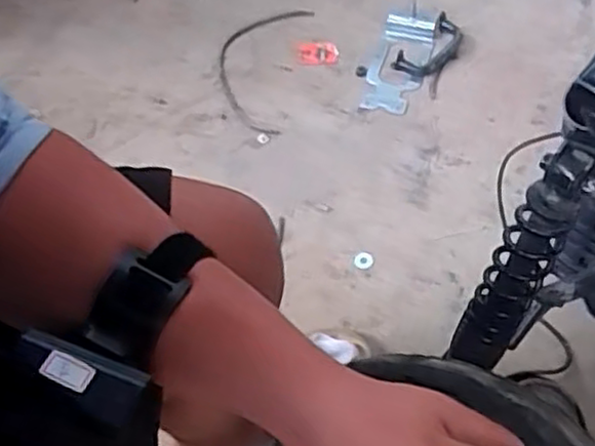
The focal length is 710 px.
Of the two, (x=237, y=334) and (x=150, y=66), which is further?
(x=150, y=66)

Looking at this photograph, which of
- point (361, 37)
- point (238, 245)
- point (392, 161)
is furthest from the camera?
point (361, 37)

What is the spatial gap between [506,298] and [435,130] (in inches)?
26.64

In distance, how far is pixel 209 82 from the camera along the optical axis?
131.7 centimetres

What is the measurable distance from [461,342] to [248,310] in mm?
311

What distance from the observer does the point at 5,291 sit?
0.397 m

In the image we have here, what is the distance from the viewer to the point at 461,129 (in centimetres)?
118.7

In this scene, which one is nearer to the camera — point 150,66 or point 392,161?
point 392,161

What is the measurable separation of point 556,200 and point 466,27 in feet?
3.033

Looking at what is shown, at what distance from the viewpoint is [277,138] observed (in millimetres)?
1214

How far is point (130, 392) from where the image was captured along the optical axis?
0.352 meters

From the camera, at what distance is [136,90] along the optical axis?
1304 millimetres

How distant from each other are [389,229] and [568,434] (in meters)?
0.594

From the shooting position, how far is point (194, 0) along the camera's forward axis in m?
1.456

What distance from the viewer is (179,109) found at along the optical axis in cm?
128.6

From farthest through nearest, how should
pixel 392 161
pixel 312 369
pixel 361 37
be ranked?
pixel 361 37 > pixel 392 161 > pixel 312 369

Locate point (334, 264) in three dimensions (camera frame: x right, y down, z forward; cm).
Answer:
(6.0, 6.3, 106.2)

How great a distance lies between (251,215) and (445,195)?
663mm

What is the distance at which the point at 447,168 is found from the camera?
114.2 cm

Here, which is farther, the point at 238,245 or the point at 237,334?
the point at 238,245

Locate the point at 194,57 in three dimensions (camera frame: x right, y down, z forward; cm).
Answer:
(-18.1, -30.1, 136.2)

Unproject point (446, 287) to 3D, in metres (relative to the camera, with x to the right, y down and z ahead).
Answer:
(0.222, 0.095, 1.016)

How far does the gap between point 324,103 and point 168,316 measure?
36.12 inches
